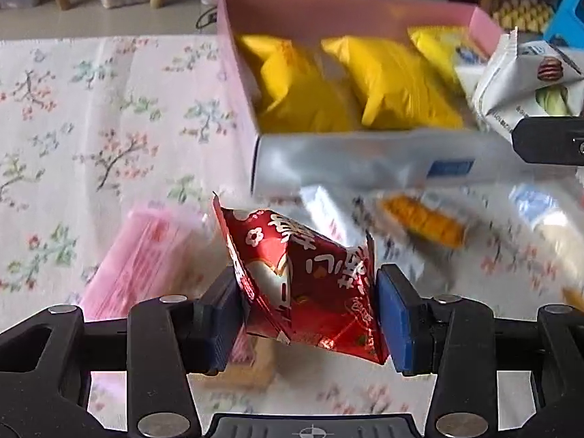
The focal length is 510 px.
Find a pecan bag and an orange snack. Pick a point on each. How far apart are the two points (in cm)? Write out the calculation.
Pecan bag: at (524, 85), depth ≈ 19.2 cm
Orange snack: at (421, 220), depth ≈ 26.1 cm
Difference in the image plane ≈ 6.9 cm
Depth difference = 26.1 - 19.2 = 6.9 cm
Distance = sqrt(difference in the image plane^2 + depth difference^2) = sqrt(6.9^2 + 6.9^2) = 9.8 cm
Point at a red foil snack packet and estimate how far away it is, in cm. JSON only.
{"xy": [308, 283], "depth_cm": 13.3}
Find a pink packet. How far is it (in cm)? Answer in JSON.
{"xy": [144, 262], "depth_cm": 22.2}
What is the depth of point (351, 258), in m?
0.140
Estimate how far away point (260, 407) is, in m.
0.204
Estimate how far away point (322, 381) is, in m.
0.218
